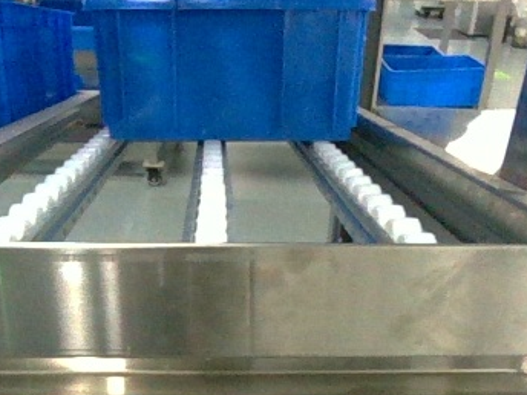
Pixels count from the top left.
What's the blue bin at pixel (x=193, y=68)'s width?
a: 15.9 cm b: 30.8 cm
a
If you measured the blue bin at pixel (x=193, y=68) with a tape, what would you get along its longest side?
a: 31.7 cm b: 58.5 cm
a
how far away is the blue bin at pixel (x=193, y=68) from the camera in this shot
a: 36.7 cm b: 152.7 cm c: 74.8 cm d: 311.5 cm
c
